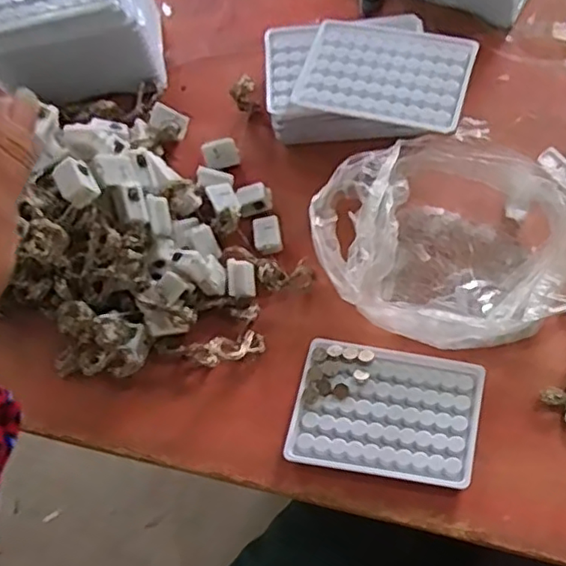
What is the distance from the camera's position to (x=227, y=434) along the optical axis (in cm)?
43.1

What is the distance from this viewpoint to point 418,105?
1.593 ft

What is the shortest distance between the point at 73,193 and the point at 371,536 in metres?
0.317

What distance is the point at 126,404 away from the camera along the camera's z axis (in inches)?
18.04

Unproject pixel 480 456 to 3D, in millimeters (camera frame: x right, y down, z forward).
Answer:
(138, 121, 385)

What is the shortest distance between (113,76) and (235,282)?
21.4cm

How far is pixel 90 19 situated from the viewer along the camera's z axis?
560 millimetres

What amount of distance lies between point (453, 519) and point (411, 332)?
0.143 metres

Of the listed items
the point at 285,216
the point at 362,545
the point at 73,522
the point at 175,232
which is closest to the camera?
the point at 362,545

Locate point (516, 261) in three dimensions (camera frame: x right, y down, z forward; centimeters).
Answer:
(18.7, -1.9, 46.1)

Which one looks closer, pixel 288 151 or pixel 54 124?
pixel 54 124

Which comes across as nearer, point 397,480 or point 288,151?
point 397,480

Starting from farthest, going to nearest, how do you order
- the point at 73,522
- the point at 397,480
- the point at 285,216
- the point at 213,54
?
the point at 73,522, the point at 213,54, the point at 285,216, the point at 397,480

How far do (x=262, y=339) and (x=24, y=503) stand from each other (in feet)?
2.293

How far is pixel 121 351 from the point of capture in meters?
0.449

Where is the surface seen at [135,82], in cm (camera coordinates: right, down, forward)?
(-11.2, -15.6, 59.9)

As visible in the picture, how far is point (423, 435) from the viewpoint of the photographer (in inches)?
15.45

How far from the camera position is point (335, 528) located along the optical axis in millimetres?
455

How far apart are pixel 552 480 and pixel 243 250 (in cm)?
29.4

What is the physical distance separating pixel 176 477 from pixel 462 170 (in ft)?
2.327

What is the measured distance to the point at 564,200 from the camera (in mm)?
437

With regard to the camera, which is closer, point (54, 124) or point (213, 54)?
point (54, 124)

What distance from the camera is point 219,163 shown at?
1.802ft
